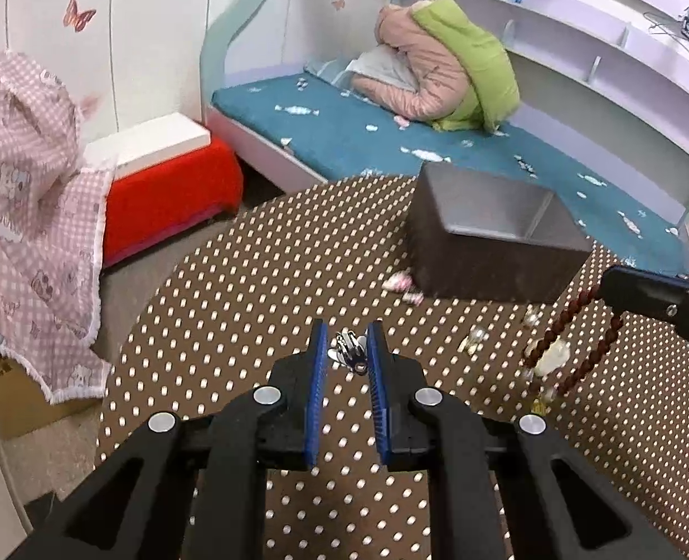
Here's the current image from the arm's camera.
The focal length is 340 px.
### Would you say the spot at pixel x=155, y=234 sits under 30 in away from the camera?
No

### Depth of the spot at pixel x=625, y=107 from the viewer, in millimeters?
937 mm

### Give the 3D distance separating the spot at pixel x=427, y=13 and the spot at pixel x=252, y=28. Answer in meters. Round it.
0.73 m

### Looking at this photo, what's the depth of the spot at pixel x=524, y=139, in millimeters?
1354 mm

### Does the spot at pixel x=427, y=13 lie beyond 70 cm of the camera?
Yes

